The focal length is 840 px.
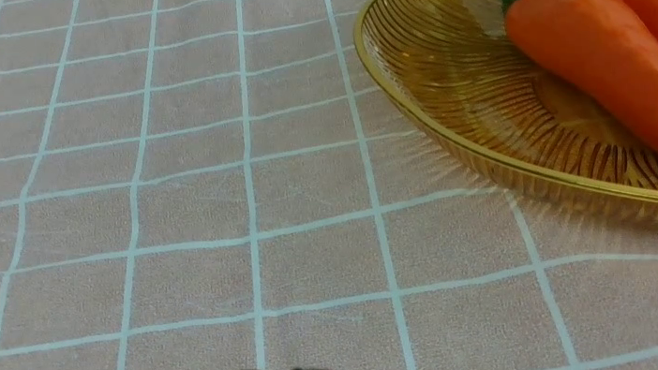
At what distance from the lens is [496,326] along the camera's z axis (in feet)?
0.912

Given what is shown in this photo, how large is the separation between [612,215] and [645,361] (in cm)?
5.9

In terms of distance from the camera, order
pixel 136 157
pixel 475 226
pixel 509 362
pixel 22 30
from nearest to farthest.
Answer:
pixel 509 362
pixel 475 226
pixel 136 157
pixel 22 30

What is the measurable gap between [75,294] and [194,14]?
0.680ft

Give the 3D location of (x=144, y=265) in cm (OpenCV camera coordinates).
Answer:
(-7.0, 3.1, 31.8)

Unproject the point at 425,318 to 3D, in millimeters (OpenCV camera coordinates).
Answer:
(32, 45, 283)

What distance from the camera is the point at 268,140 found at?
0.368 m

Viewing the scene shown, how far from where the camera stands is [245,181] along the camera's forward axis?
349 mm

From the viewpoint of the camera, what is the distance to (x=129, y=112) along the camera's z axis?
0.399m

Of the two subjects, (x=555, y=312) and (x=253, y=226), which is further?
(x=253, y=226)

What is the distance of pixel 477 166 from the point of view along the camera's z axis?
1.041ft

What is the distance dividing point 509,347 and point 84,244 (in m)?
0.167

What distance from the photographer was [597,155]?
33.4 cm

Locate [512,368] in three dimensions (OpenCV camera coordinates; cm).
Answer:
(5.6, 5.7, 26.5)

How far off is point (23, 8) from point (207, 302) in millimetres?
278

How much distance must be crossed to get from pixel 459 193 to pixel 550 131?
0.052 metres

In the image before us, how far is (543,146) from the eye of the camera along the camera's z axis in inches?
13.51

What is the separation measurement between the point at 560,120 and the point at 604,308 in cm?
10.0

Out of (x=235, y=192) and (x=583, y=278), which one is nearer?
(x=583, y=278)

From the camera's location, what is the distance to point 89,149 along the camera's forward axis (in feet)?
1.244

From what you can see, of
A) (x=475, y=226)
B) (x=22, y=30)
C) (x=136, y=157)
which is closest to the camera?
(x=475, y=226)

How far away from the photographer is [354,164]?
348 mm
